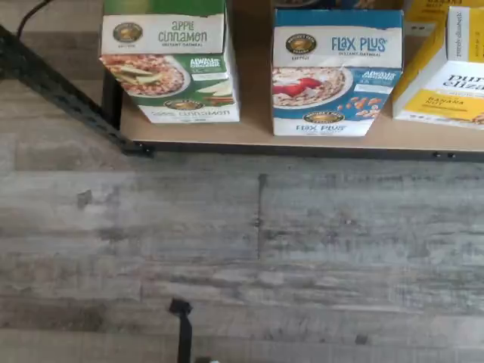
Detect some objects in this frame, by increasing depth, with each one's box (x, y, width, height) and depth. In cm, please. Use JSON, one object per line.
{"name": "blue oatmeal box", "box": [272, 10, 131, 127], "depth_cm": 44.6}
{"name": "green oatmeal box", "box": [101, 0, 139, 123], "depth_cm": 45.3}
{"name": "yellow cereal box", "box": [393, 7, 91, 122], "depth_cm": 48.7}

